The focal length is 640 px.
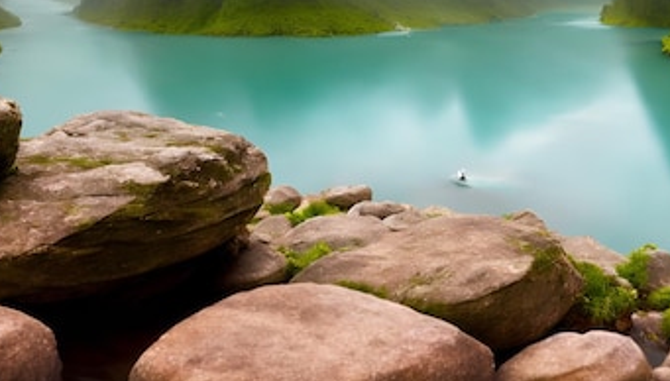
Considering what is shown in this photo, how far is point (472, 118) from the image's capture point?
5410cm

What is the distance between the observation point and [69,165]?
13.5m

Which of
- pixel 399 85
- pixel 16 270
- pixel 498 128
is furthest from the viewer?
pixel 399 85

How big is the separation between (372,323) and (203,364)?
9.37 ft

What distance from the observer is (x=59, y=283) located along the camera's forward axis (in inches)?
458

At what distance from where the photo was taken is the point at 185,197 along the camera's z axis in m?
12.9

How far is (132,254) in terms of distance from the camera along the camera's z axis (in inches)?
486

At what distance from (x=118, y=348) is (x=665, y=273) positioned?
1347 cm

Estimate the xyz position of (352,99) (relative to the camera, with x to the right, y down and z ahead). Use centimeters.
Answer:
(181, -941, 6544)

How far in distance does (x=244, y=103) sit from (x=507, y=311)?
54789 mm

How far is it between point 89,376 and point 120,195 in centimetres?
321

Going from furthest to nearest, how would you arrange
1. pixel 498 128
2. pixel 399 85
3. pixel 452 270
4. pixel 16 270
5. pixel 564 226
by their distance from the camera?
pixel 399 85, pixel 498 128, pixel 564 226, pixel 452 270, pixel 16 270

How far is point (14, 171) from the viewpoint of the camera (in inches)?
525

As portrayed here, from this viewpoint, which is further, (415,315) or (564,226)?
(564,226)

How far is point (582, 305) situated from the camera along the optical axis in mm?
14279

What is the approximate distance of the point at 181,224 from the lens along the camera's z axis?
12.9 meters

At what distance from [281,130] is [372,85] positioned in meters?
27.3

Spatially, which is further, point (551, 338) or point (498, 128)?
point (498, 128)

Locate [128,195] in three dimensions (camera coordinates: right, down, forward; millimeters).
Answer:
(-3885, 77, 12162)

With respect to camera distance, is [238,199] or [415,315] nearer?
[415,315]

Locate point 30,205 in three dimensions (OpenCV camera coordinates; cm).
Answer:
(-572, 26, 1215)

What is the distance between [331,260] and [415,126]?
3723 centimetres

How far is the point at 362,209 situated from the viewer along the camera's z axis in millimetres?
23918
